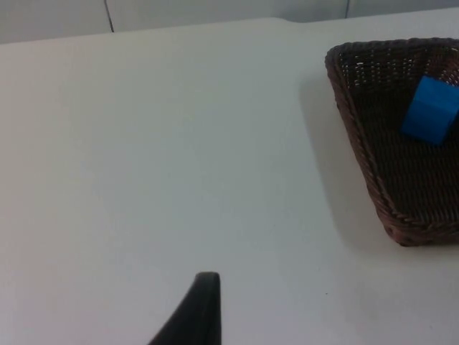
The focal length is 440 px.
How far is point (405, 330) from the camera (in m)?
0.399
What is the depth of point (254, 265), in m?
0.444
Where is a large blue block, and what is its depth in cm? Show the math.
Pixel: (431, 111)
Endpoints: (421, 139), (445, 82)
Size in pixels = √((445 - 421)² + (139 - 82)²) = 62 px
Physical size ≈ 7.0 cm
Distance from the camera = focal length × physical size / size in pixels = 440 × 7.0 / 62 = 49.7 cm
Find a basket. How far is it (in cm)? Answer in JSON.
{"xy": [374, 164], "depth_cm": 43.7}
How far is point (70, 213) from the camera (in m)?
0.491
